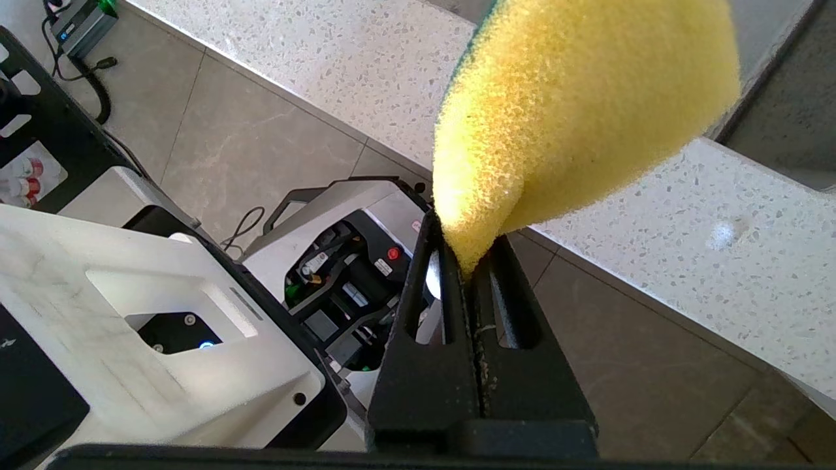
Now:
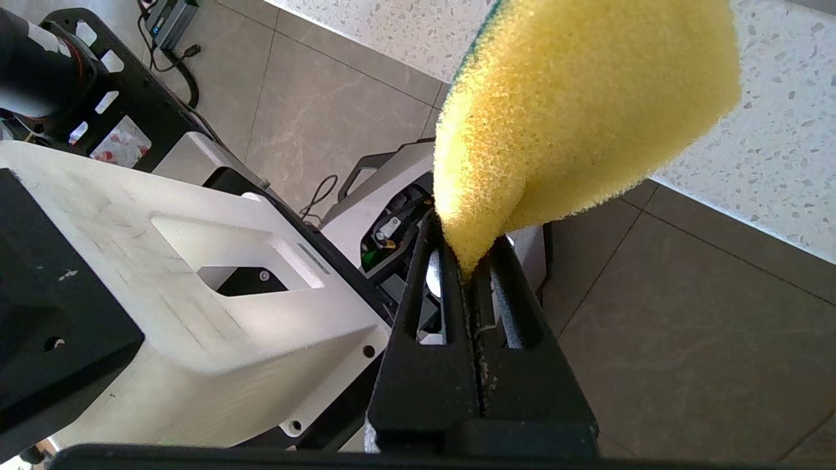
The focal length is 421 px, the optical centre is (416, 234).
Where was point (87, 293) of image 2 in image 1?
[26, 364]
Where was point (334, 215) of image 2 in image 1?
[258, 247]
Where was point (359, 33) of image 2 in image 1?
[309, 94]
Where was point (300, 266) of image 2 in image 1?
[234, 313]
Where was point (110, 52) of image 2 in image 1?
[23, 72]
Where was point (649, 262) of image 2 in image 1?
[560, 301]
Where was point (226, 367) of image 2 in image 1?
[171, 434]
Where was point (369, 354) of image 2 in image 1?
[300, 401]
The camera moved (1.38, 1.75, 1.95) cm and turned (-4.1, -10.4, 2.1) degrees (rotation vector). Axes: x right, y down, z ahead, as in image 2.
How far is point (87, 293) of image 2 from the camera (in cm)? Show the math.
In image 1: (26, 364)
Lens distortion: small
With the camera's turn undone = (26, 364) rotated by (4.1, 10.4, -2.1) degrees = (158, 328)
Parallax in x = 158 - 87 = 71 px
Pixels from centre = 158 - 416 = -258 px
Depth = (focal length · move right - pixels from centre · move ahead) / parallax = (421 · 1.38 - (-258) · 1.95) / 71 = (580.98 - (-503.1)) / 71 = 1084.08 / 71 = 15.3 cm
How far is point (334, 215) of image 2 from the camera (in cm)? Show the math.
In image 1: (258, 247)
Lens distortion: small
With the camera's turn undone = (258, 247) rotated by (4.1, 10.4, -2.1) degrees = (340, 221)
Parallax in x = 340 - 334 = 6 px, too small to triangulate
Estimated depth ≈ 125.6 cm
